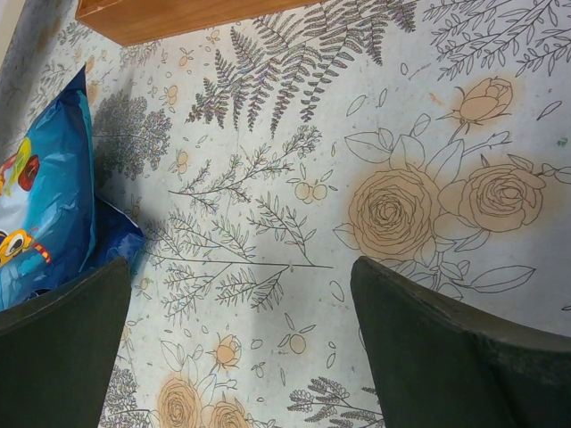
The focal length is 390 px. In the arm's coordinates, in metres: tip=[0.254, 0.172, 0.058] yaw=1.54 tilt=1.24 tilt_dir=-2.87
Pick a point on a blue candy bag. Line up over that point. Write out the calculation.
Blue candy bag: at (26, 240)
Where the gripper would land: (314, 275)
Gap right in the image ~ -0.185 m
Gap up in the image ~ 0.033 m
Image right, in the arm's axes = (cos(yaw), sin(yaw)) = (cos(1.54), sin(1.54)) = (0.031, 1.000)
Image up, in the arm's axes = (-sin(yaw), cos(yaw)) = (-1.000, 0.031)
Move = gap right * image right + gap up * image up = -0.185 * (0.031, 1.000) + 0.033 * (-1.000, 0.031) = (-0.039, -0.184) m
Goal = tip + move = (0.254, 0.172) + (-0.039, -0.184) = (0.215, -0.012) m
Distance to move = sqrt((-0.039)**2 + (-0.184)**2) = 0.188 m
Already lined up (within 0.02 m)? 0.188 >= 0.02, so no
